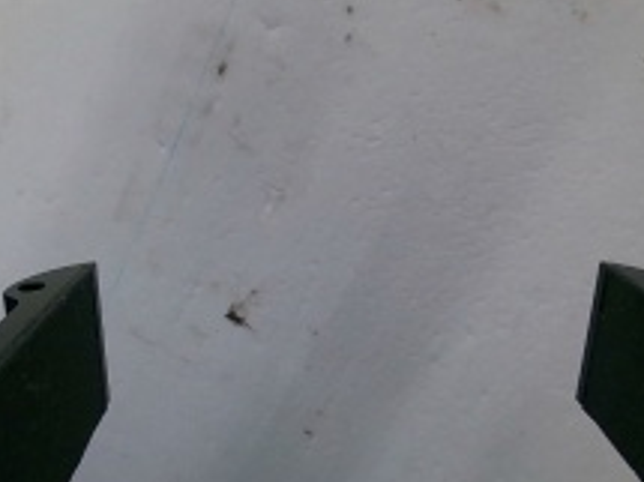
Question: What is the depth value of pixel (x=244, y=366)? Tell me briefly.
Answer: Looks like 20.3 centimetres.

Question: Need depth of pixel (x=609, y=157) from the camera. Answer in a sentence.
Answer: Its depth is about 19.1 centimetres.

Question: If you stretched a string from pixel (x=277, y=441) straight to pixel (x=244, y=366), how long would it be? Answer in a sentence.
Answer: They're about 2.6 centimetres apart.

Question: Distance, pixel (x=277, y=414) to pixel (x=462, y=142)? Tell me briefly.
Answer: Just about 10.0 centimetres.

Question: Could you estimate how far pixel (x=501, y=7) is from the camera? Tell me briefly.
Answer: Looks like 19.3 centimetres.

Question: How far is pixel (x=277, y=441) from me, looking through this camera? Tell me briefly.
Answer: 20.2 centimetres or so.

